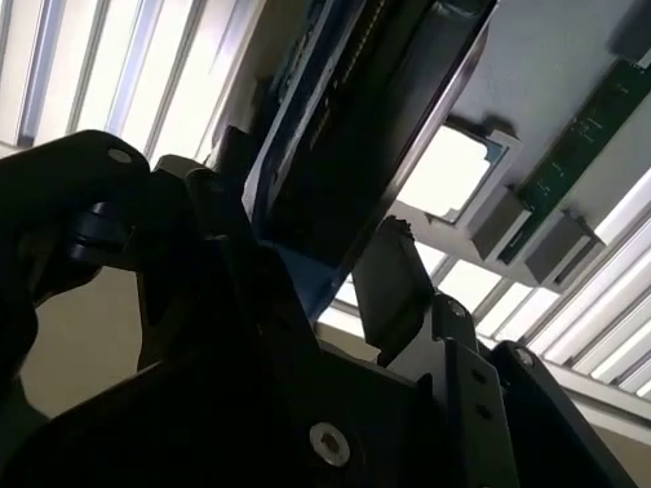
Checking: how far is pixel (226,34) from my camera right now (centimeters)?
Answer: It's 22.6 centimeters away.
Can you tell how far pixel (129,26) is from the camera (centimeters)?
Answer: Around 22.3 centimeters.
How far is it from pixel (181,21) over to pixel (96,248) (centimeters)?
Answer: Roughly 16.5 centimeters in a straight line.
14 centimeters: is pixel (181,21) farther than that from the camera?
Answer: yes
